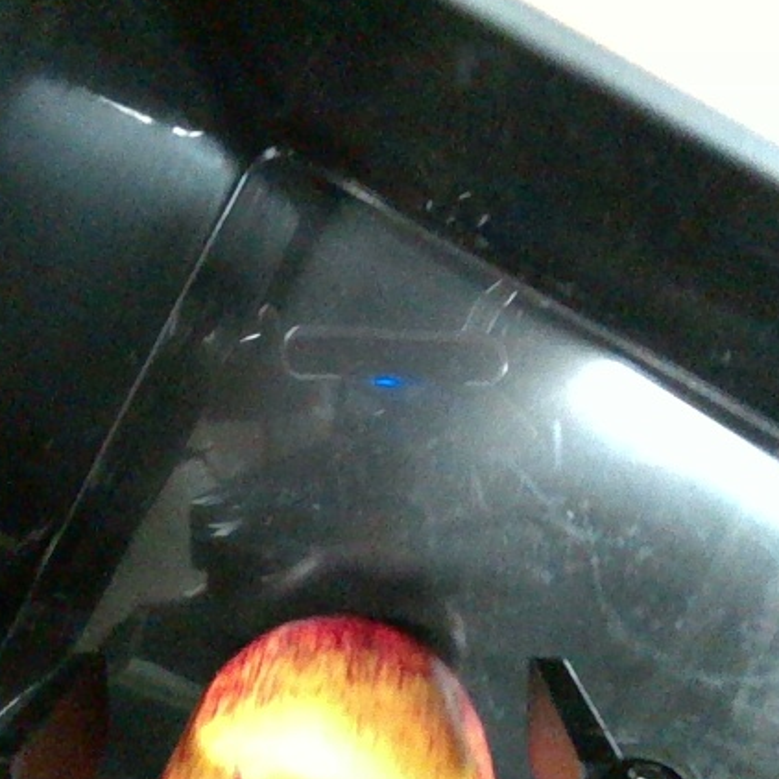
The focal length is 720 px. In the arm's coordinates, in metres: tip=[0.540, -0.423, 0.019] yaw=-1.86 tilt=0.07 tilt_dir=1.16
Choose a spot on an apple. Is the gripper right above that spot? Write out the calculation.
Apple: at (322, 754)
Where the gripper would land: (326, 666)
Error right in the image: about 0.008 m
Error up in the image: about 0.014 m (as if seen from straight overhead; perspective puts the point's pixel below the landing spot)
Image right, in the arm's axes = (cos(yaw), sin(yaw)) = (cos(-1.86), sin(-1.86)) = (-0.285, -0.958)
Image up, in the arm's axes = (-sin(yaw), cos(yaw)) = (0.958, -0.285)
Move = error right * image right + error up * image up = 0.008 * (-0.285, -0.958) + 0.014 * (0.958, -0.285) = (0.011, -0.012) m
Goal = tip + move = (0.540, -0.423) + (0.011, -0.012) = (0.551, -0.435) m
Length of the move = sqrt(0.011^2 + (-0.012)^2) = 0.016 m
Lined up (within 0.02 m)? 0.016 < 0.02, so yes
